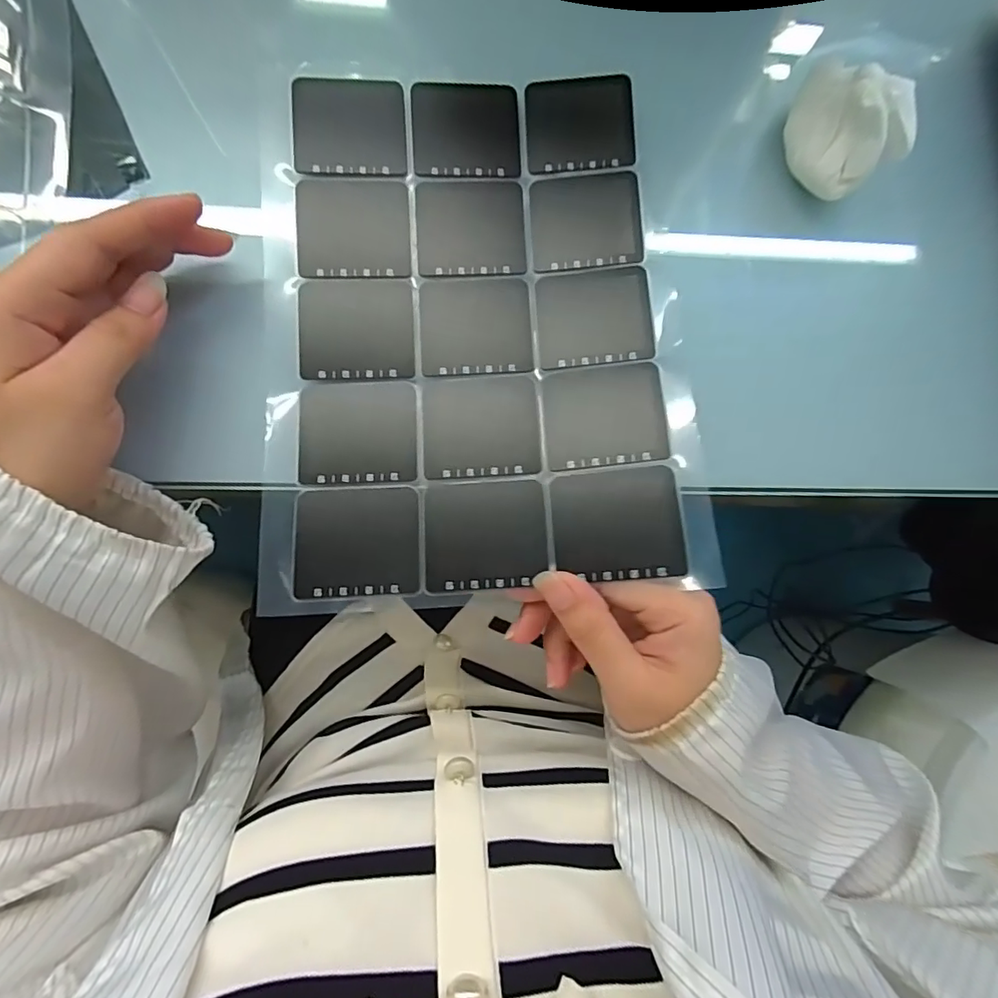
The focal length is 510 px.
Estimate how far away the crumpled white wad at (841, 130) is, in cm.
25.7
